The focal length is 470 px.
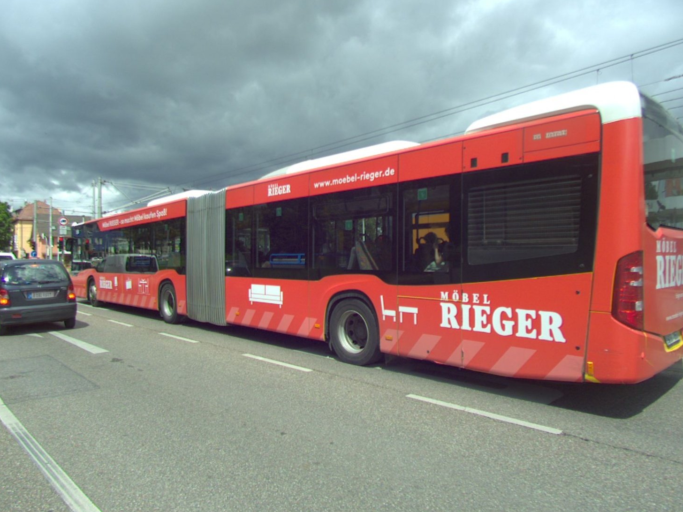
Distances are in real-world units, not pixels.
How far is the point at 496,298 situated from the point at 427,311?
0.87m

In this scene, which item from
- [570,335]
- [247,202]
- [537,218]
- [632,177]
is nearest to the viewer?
[632,177]

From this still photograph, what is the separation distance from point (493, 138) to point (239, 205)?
193 inches

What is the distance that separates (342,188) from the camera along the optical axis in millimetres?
6567

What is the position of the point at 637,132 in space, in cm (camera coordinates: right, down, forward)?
(250, -102, 412)

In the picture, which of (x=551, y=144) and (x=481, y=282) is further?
(x=481, y=282)

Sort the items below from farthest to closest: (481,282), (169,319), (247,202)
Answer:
(169,319), (247,202), (481,282)

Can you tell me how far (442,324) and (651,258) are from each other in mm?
2063

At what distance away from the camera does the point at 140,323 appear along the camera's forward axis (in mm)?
11102

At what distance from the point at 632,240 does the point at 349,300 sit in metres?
3.40

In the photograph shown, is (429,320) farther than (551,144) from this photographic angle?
Yes

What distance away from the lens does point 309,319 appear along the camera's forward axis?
7.01 meters

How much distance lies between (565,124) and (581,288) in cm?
148

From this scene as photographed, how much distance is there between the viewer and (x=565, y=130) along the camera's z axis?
4.44 metres

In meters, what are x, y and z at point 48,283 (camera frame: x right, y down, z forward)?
(-6.47, 0.59, 9.95)

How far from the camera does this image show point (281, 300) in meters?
7.49

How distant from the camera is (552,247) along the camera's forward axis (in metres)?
4.57

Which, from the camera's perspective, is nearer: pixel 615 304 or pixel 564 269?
pixel 615 304

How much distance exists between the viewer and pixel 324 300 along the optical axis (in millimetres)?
6771

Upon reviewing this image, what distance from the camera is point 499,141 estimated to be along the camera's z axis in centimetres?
492

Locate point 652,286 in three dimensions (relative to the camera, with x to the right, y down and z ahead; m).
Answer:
(2.65, 0.26, 4.17)

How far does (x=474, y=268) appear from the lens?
5.19m

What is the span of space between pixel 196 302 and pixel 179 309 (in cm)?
68
